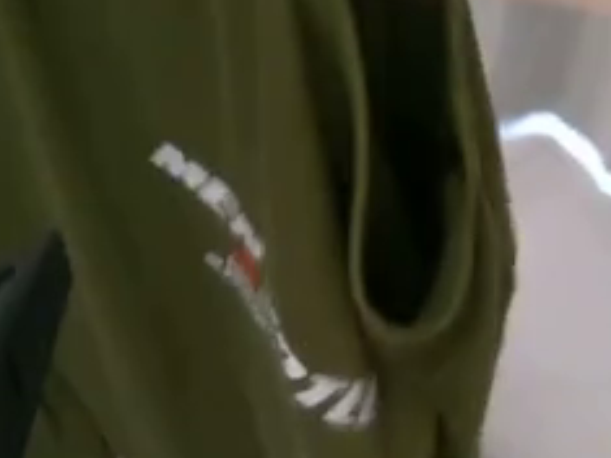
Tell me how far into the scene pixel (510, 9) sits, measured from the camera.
137 centimetres.
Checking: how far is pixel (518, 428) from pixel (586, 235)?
39 centimetres.
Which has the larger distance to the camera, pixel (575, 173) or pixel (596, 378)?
Pixel (575, 173).
